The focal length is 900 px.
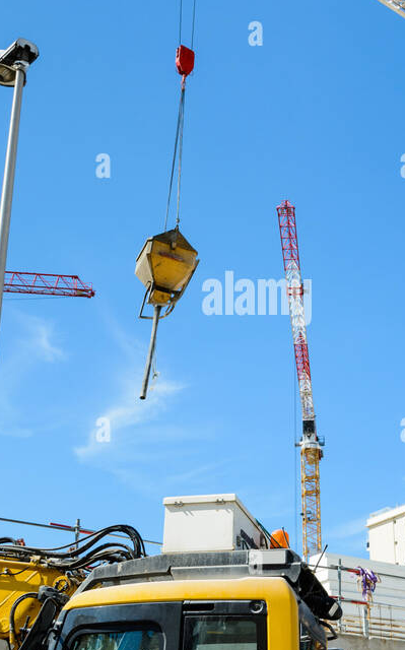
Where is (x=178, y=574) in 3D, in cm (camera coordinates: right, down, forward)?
(-15, 160, 576)

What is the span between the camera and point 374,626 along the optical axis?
17086 millimetres

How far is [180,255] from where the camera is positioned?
33.5 feet

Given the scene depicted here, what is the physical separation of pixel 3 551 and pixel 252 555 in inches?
109

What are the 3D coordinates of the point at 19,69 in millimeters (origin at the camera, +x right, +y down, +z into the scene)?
(-2580, -3619, 13077)

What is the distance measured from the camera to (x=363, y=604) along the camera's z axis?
15.6m

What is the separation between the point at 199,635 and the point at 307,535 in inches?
2996

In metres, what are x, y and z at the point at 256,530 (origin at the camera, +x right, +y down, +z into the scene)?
(1.04, 3.96, 17.22)

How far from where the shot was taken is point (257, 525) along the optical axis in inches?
675

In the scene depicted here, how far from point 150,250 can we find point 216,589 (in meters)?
5.26

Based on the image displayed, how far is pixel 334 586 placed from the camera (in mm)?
39078

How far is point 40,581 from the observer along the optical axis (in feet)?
24.5

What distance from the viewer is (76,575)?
7.45 meters

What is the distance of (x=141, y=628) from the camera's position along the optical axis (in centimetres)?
541

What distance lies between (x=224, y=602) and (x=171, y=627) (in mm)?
350

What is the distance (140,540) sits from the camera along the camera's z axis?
282 inches

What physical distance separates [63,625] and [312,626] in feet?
5.16
